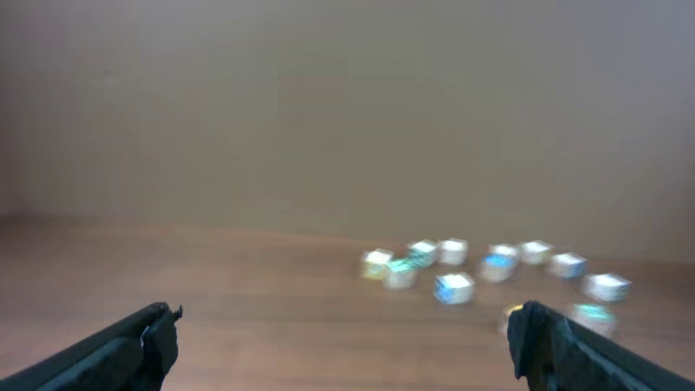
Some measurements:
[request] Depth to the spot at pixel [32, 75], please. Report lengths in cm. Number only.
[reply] 55.7
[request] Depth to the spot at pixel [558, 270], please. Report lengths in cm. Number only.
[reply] 60.5
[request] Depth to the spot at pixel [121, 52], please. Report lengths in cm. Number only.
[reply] 54.8
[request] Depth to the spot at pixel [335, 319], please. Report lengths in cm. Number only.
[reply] 43.2
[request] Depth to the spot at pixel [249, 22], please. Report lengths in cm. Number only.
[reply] 53.8
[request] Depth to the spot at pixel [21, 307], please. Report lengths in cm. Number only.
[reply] 39.6
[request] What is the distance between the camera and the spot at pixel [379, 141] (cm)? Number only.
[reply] 61.0
